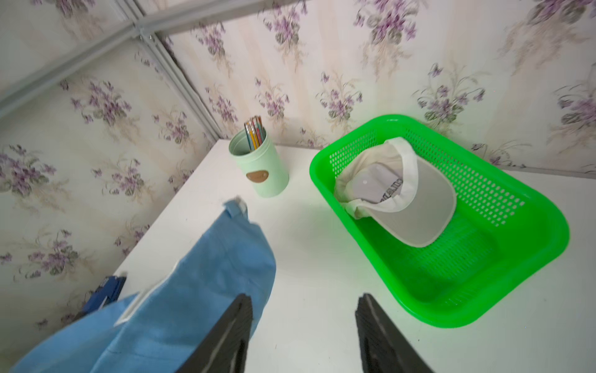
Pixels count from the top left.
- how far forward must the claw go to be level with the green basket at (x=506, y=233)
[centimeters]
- 22.8 centimeters.
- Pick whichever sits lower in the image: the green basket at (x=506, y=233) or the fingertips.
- The fingertips.
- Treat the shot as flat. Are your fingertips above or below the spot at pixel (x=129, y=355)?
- Above.
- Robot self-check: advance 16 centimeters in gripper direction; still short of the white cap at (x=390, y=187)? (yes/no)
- Yes.
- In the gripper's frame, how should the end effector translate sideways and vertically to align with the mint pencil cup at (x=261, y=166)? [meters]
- Left: 0.096 meters, then down: 0.100 meters.
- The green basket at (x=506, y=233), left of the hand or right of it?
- Right.
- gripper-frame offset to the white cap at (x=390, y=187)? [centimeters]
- Right: 19.7 centimeters, then down: 12.4 centimeters, then forward: 35.3 centimeters.
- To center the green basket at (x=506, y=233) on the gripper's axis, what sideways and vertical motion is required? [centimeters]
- Right: 35.4 centimeters, then down: 14.4 centimeters.
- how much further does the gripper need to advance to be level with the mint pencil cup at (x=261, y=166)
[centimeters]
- 40.8 centimeters.
